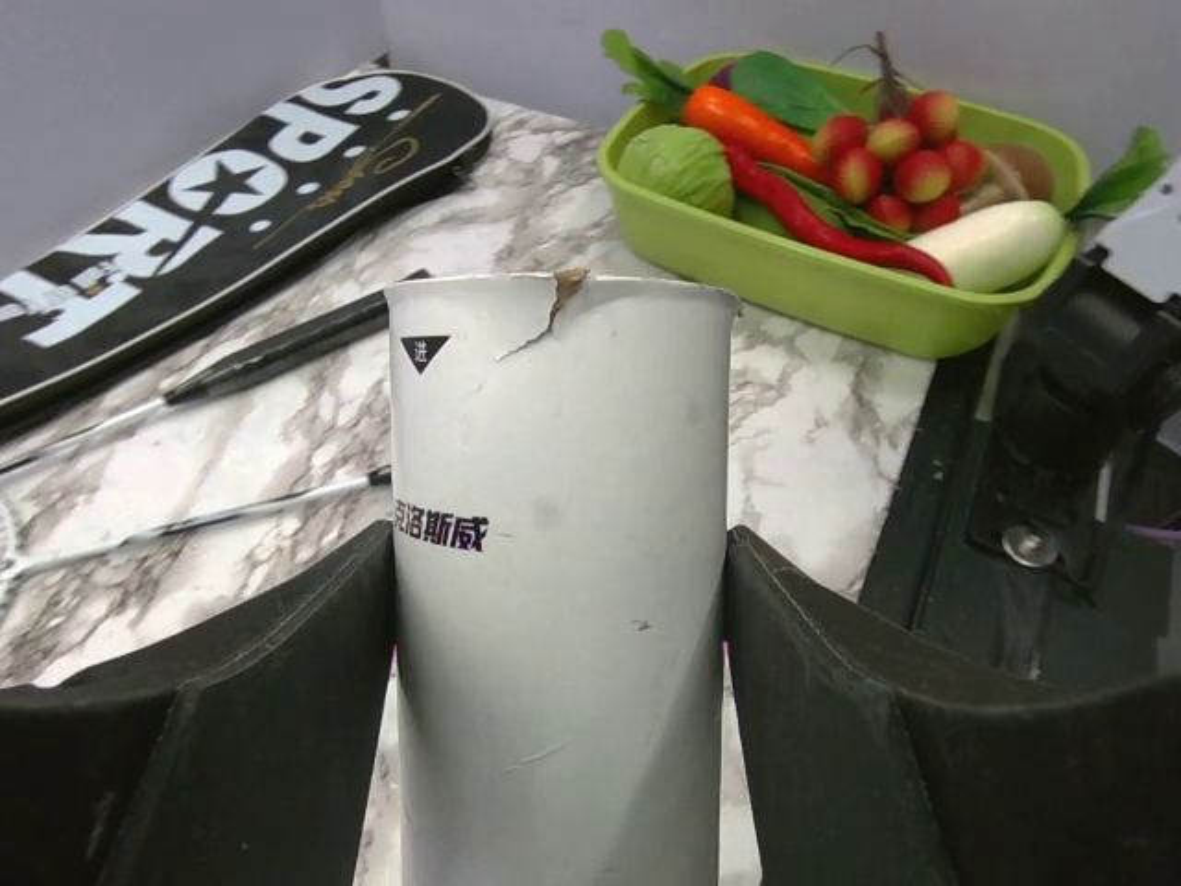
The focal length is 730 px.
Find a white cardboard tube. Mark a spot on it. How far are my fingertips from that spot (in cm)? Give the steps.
Where the fingertips would meet: at (564, 543), depth ~ 14.9 cm
White cardboard tube: at (554, 591), depth ~ 11.0 cm
Forward = object depth - fingertip depth = 11.0 - 14.9 = -3.9 cm
Right of the fingertips ~ 0.0 cm
Down from the fingertips ~ 0.3 cm
Straight-line distance = sqrt(forward**2 + right**2 + down**2) = sqrt((-3.9)**2 + 0.0**2 + 0.3**2) = 3.9 cm
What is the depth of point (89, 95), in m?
0.608
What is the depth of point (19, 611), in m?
0.410
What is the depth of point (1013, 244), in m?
0.505
